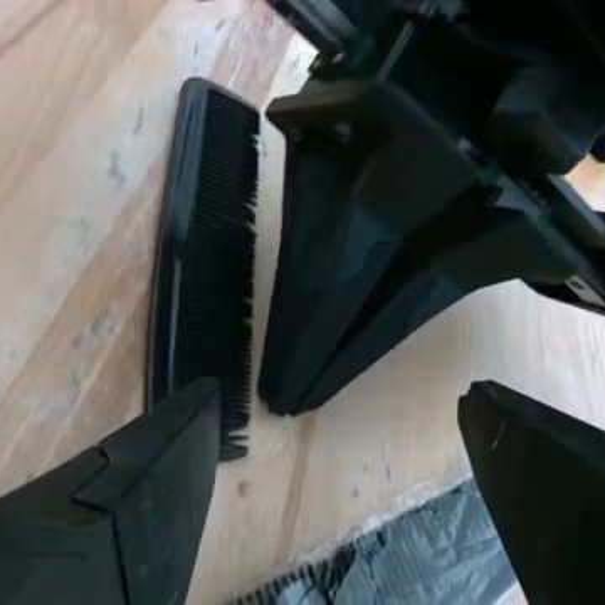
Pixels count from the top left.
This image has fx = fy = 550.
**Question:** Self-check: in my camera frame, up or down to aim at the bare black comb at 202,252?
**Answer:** up

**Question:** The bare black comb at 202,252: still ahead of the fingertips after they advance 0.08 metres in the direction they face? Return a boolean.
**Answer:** false

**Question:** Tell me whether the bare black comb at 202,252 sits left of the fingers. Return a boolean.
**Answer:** true

